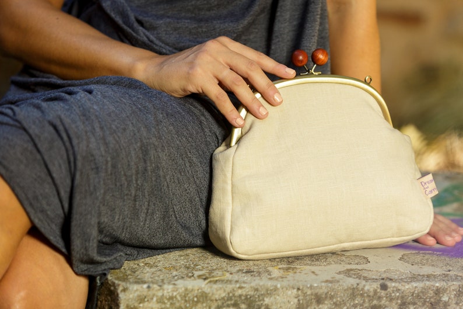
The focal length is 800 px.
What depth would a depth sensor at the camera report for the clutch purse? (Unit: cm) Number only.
84.8
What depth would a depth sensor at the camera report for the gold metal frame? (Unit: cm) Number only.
89.7
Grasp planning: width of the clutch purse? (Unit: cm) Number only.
22.0
